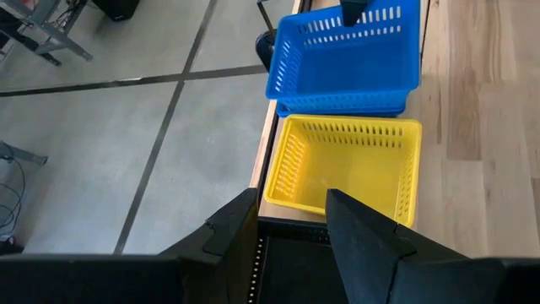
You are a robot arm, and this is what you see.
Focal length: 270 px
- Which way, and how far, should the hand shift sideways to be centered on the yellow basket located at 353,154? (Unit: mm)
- From here, 97 millimetres to the right.
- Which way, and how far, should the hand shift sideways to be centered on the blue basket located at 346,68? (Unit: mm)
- From here, 104 millimetres to the right.
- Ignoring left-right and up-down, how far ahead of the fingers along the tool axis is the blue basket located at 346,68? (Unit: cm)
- 34.9 centimetres.
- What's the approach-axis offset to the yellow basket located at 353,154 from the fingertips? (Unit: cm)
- About 24.9 centimetres.
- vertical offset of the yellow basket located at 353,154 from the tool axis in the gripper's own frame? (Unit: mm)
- The gripper should go 70 millimetres down.
